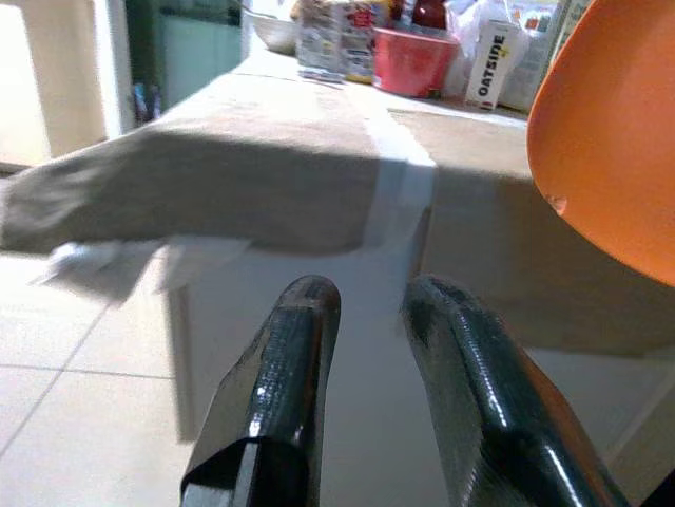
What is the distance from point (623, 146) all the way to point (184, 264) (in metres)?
0.33

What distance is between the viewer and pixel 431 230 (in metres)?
0.37

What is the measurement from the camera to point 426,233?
0.37 meters

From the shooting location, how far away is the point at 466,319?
74 mm

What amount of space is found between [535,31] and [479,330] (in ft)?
2.31

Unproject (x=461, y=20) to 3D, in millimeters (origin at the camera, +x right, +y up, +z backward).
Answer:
(172, 328, -605)

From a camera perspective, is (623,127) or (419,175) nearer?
(623,127)

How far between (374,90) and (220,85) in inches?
9.58

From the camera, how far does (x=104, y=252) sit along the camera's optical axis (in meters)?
0.35

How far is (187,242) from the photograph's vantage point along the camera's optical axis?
36.2cm

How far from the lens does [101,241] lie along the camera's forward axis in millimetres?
348

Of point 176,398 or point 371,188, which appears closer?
point 371,188

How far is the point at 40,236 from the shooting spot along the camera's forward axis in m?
0.33

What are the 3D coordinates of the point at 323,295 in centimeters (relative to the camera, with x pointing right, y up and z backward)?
(-0.3, -0.9, -8.9)

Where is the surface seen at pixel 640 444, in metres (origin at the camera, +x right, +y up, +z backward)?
(0.403, -0.256, -0.575)

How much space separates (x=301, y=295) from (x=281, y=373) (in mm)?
25

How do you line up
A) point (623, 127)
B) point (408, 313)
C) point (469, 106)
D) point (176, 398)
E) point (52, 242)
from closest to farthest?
point (408, 313) → point (623, 127) → point (52, 242) → point (176, 398) → point (469, 106)

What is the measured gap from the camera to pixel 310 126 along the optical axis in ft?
1.31

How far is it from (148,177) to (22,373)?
997 mm

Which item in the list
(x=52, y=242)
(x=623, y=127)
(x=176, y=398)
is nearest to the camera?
(x=623, y=127)

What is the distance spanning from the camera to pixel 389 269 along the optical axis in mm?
405

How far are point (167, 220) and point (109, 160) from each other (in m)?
0.06

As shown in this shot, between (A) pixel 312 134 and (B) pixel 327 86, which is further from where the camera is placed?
(B) pixel 327 86
